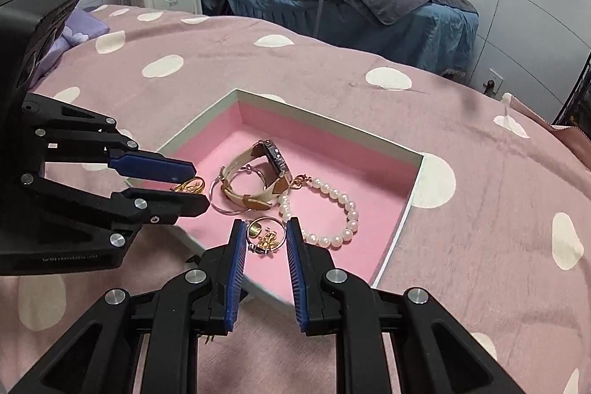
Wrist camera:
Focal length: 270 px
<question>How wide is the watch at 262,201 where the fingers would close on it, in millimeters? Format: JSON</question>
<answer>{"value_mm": 56}</answer>
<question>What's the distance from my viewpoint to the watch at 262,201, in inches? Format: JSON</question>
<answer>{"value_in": 8.6}</answer>
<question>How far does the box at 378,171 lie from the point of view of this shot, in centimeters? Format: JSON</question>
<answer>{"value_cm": 22.9}</answer>
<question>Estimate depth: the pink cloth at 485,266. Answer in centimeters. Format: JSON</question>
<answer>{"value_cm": 15.4}</answer>
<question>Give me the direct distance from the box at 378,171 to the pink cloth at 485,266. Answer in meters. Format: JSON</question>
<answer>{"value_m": 0.135}</answer>
